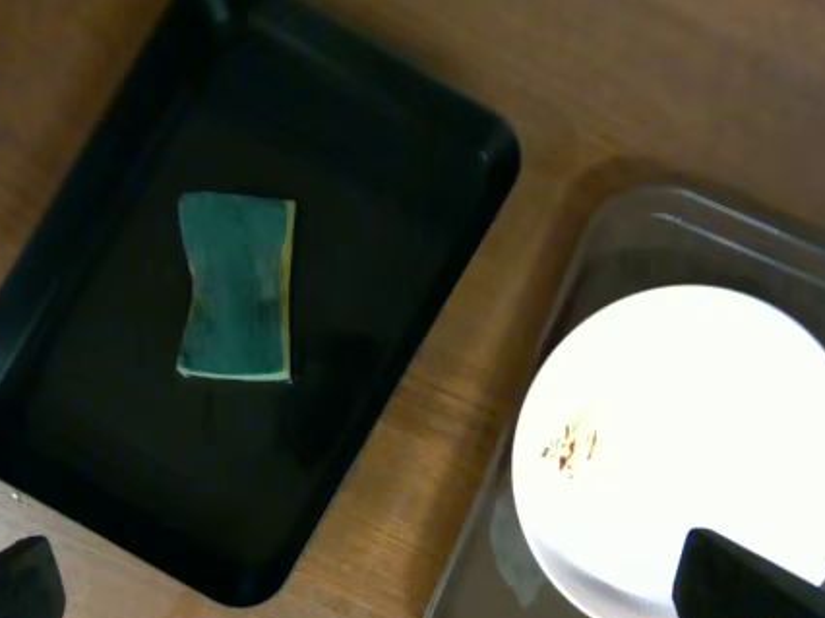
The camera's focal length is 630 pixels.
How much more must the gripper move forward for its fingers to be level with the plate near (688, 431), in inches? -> 8.6
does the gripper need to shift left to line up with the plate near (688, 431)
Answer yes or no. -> No
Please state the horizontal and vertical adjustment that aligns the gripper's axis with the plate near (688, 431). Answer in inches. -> 6.8 to the right, then 4.8 down
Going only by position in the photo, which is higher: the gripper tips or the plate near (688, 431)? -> The plate near (688, 431)
